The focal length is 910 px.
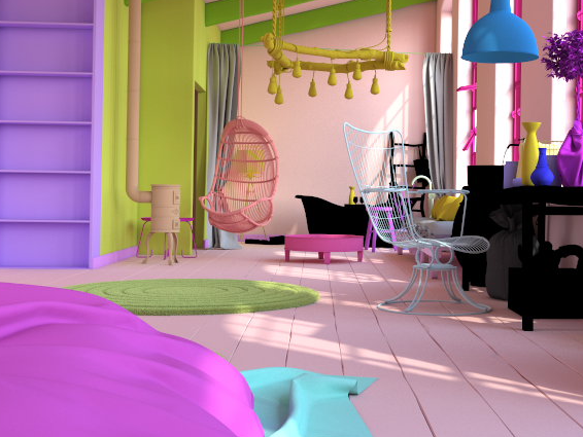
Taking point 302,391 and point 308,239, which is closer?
point 302,391

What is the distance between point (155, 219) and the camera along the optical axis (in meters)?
9.59

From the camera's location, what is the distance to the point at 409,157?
14.2 meters

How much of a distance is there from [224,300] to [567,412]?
3154 millimetres

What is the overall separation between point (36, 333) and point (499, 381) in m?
2.00

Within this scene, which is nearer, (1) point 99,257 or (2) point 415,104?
(1) point 99,257

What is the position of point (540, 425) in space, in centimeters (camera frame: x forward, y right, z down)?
(296, 82, 68)

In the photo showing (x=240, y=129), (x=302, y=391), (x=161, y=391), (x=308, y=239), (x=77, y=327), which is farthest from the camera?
(x=240, y=129)

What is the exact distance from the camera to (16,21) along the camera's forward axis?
29.9 ft

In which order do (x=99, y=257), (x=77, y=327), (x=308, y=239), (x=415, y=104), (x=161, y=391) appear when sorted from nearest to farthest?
(x=161, y=391) < (x=77, y=327) < (x=99, y=257) < (x=308, y=239) < (x=415, y=104)

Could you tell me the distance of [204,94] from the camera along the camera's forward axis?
12.4 metres

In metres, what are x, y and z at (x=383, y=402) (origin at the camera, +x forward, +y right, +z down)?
(3.30, 0.33, 0.66)

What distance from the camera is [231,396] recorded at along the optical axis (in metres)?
2.42

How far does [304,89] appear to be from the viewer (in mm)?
14255

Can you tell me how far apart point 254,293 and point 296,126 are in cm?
812

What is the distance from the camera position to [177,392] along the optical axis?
7.49ft

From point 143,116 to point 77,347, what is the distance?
9159 millimetres

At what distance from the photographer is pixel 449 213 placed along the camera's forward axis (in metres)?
9.37

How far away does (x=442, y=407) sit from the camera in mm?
3214

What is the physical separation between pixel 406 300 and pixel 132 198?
13.7ft

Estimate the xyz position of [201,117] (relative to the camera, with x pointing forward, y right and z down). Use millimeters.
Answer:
(12407, -1201, -1359)

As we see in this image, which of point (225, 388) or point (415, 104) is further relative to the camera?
point (415, 104)

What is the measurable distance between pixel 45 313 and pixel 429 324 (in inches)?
124
